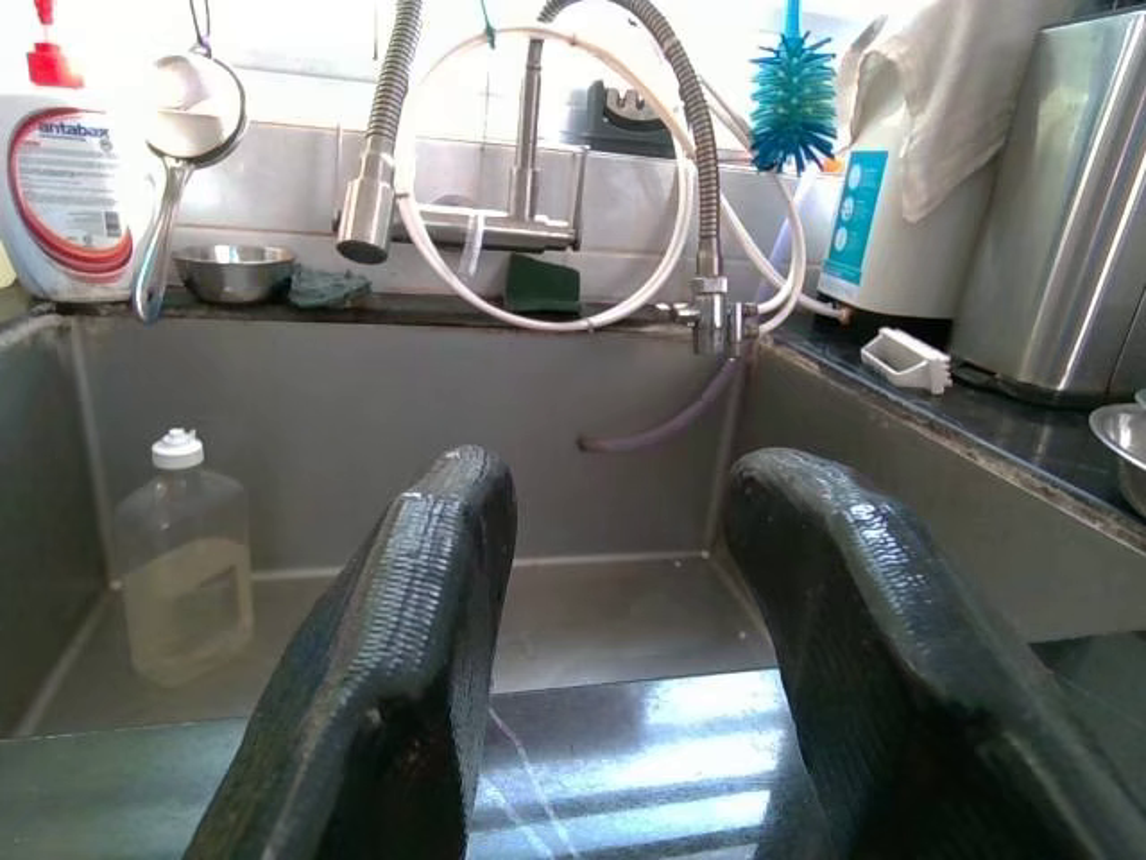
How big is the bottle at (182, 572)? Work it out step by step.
True size: about 17.0 cm
Edge pixels: (174, 429), (189, 679)
Apparent size = sqrt((189 - 174)^2 + (679 - 429)^2) = 250 px
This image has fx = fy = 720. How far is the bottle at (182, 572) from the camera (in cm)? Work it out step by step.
Distance = focal length * true size / apparent size = 720 * 17.0 / 250 = 49.0 cm
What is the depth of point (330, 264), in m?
0.573
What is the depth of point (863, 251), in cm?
56.7
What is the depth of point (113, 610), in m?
0.525
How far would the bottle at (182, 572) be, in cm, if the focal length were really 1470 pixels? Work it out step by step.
Distance = focal length * true size / apparent size = 1470 * 17.0 / 250 = 100.0 cm
